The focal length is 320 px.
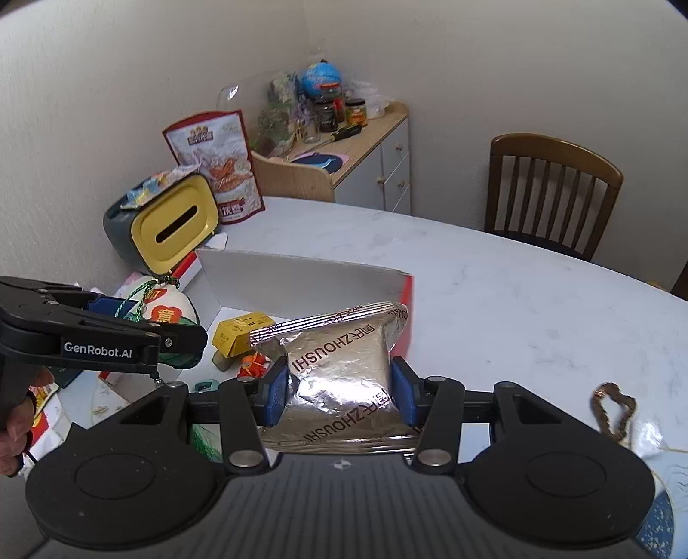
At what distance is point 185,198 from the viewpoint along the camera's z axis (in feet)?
1.651

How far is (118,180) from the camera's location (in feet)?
1.695

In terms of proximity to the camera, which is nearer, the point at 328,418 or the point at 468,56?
the point at 328,418

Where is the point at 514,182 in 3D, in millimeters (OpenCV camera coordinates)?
(559, -333, 888)

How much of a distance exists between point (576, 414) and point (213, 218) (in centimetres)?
64.9

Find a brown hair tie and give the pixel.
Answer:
(612, 408)

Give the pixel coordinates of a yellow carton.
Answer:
(242,333)

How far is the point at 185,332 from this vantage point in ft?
0.598

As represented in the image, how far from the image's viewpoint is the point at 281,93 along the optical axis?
2.552ft

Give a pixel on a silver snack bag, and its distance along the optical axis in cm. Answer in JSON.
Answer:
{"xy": [344, 369], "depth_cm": 13.2}

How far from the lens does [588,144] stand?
741mm

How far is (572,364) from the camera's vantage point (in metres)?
0.312

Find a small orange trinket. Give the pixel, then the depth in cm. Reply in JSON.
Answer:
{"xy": [254, 366], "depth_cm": 36.2}

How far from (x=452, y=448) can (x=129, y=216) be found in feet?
1.736

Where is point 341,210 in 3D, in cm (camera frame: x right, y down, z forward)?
(0.1, -14.5, 60.1)

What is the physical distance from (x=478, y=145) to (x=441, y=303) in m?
0.817

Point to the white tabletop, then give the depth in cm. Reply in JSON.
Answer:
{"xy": [494, 275], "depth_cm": 43.2}

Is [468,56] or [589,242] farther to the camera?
[589,242]

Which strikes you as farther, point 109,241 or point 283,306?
point 109,241

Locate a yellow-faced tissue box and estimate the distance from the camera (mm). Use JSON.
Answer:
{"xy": [171, 227], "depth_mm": 496}

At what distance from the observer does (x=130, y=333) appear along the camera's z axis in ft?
0.415

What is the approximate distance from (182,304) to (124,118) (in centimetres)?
55.2

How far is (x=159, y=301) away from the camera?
20.6 cm
